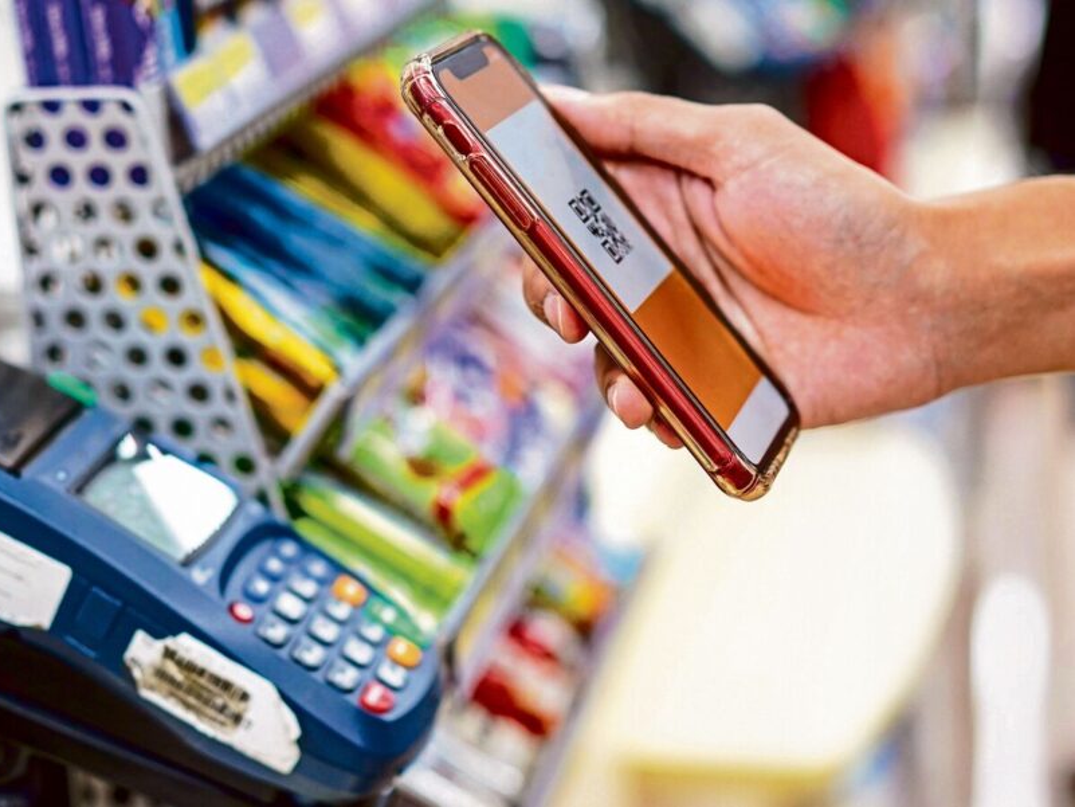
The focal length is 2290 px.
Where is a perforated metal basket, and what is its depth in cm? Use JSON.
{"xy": [125, 274], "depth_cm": 79.5}
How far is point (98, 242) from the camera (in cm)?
79.6
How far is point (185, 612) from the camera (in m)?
0.702
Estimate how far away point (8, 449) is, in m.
0.720
